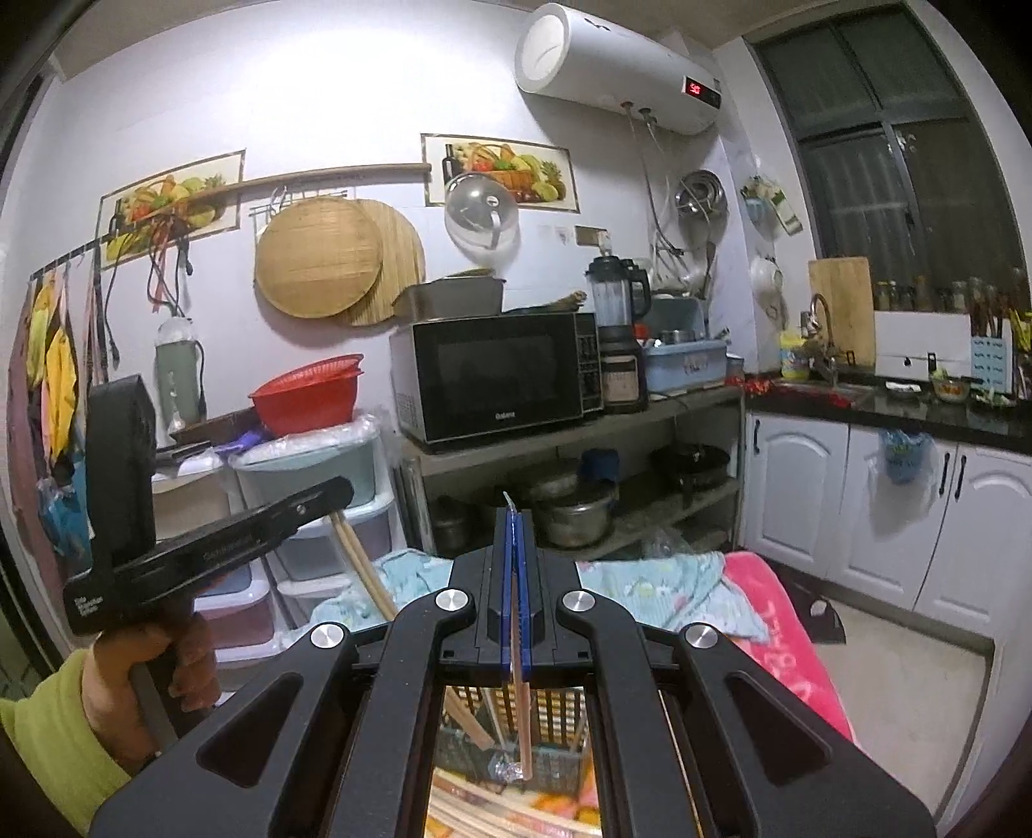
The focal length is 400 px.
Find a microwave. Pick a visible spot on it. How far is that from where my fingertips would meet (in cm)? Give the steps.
Where the fingertips would meet: at (515, 533), depth: about 12.9 cm
Microwave: at (475, 380), depth: about 85.5 cm
Ahead = object depth - fingertip depth = 85.5 - 12.9 = 72.6 cm
Right of the fingertips: about -8.2 cm
Down from the fingertips: about -13.2 cm
Total distance = sqrt(ahead^2 + right^2 + down^2) = sqrt(72.6^2 + (-8.2)^2 + (-13.2)^2) = 74.2 cm
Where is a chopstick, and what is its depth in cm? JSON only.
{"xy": [349, 539], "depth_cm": 21.5}
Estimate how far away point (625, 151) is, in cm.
137.6
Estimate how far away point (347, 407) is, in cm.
83.8
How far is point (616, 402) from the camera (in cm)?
105.9
